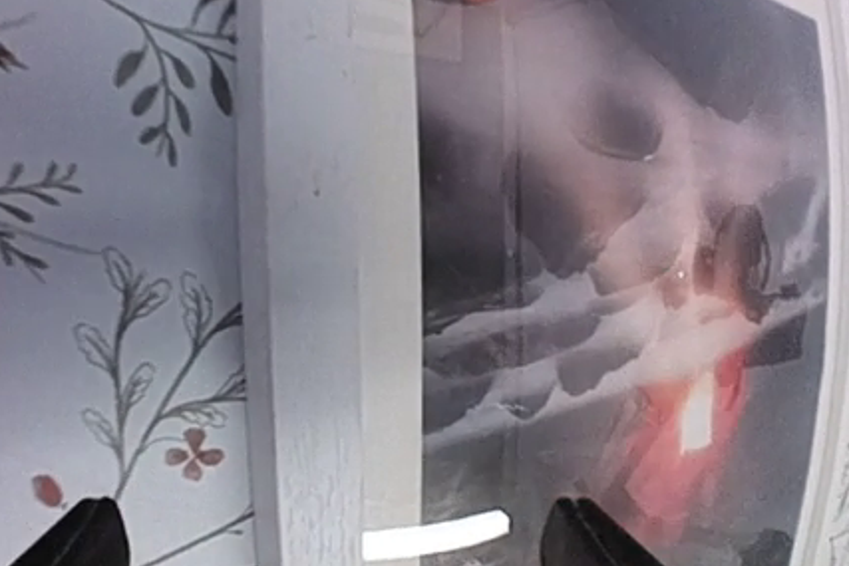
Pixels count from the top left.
In the gripper's frame, the pane sits relative to its pointing line, up or down, at 0.2 cm up.
From the lens, the pane is about 19.2 cm away.
The left-right offset of the pane with respect to the end effector is 8.7 cm right.
